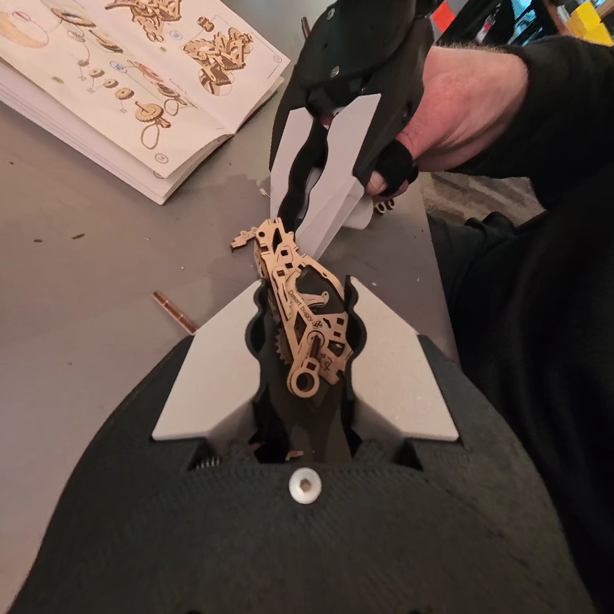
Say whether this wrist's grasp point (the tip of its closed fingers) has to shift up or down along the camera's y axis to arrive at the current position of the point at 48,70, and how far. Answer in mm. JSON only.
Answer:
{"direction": "up", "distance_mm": 101}

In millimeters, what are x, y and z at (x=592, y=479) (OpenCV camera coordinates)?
(183, 111, 165)

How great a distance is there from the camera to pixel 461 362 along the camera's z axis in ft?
0.829

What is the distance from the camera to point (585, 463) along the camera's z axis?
168 mm

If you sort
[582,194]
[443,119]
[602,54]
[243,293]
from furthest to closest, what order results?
[582,194] → [602,54] → [443,119] → [243,293]

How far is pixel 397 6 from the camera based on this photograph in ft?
0.405

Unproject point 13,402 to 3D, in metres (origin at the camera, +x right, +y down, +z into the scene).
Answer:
(-0.119, 0.039, 0.104)

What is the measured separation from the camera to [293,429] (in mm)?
155

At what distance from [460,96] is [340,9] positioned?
0.276 ft

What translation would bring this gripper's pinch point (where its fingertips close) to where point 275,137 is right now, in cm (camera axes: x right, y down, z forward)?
(-2.1, -9.6, 1.8)

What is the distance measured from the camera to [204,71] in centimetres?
18.6

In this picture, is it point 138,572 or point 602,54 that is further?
point 602,54

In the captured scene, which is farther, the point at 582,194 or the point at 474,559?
the point at 582,194

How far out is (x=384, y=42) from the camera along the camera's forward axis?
4.94 inches

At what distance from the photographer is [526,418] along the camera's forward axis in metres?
0.195

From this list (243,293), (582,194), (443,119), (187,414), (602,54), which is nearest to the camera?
(187,414)

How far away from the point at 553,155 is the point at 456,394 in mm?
269

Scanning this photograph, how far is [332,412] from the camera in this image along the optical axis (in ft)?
0.560

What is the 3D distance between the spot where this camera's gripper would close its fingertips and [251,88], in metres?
0.167

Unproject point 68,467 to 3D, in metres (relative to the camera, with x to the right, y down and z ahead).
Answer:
(-0.099, 0.066, 0.106)

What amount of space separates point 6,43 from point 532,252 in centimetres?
36.1

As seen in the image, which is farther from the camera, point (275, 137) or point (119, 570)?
point (275, 137)

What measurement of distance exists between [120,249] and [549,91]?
11.66 inches

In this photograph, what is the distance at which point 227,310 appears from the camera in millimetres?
105

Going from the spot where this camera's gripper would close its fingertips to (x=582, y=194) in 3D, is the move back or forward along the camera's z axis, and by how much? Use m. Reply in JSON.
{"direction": "forward", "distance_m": 0.060}

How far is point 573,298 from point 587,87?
0.149 meters

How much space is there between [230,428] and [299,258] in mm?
97
